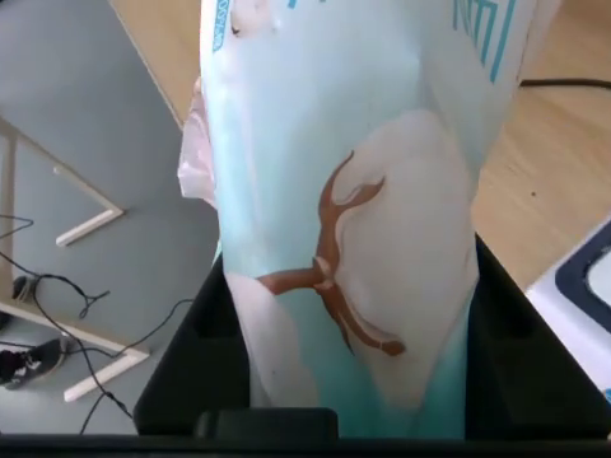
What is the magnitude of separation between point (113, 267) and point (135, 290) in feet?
0.50

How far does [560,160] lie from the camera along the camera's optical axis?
0.32 meters

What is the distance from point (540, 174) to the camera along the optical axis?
319 mm

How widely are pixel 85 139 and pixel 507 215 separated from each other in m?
2.07

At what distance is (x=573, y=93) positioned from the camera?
1.154 feet

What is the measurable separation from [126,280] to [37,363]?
0.42 meters

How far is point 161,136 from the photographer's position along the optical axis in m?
1.83

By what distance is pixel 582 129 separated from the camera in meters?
0.33

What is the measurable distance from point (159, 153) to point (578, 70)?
5.477 ft

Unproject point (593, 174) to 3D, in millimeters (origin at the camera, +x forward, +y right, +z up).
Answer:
(310, 223, 42)

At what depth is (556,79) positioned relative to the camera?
0.36 meters

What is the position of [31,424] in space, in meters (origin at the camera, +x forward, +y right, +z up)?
(1.407, -0.919, -0.656)

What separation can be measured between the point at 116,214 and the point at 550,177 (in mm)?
1649

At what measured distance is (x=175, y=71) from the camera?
535 millimetres

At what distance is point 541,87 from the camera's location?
36.4 centimetres

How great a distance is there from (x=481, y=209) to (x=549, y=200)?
50mm

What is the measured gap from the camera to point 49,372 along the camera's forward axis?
1.48 m

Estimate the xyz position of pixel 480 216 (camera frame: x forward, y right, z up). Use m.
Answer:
(0.311, 0.134, 0.009)
